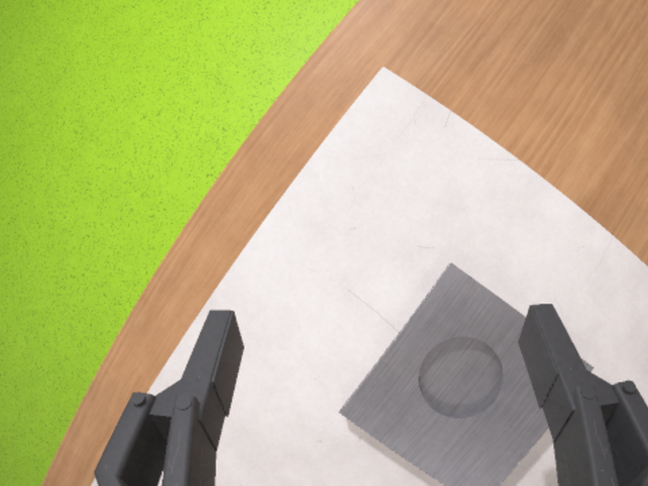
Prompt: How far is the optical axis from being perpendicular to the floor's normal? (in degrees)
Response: Roughly 76 deg.

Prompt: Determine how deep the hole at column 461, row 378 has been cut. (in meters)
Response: Roughly 0.006 m.

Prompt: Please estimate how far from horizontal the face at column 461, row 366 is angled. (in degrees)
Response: Roughly 0 deg.

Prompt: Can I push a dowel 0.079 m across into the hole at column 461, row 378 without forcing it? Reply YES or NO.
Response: NO.

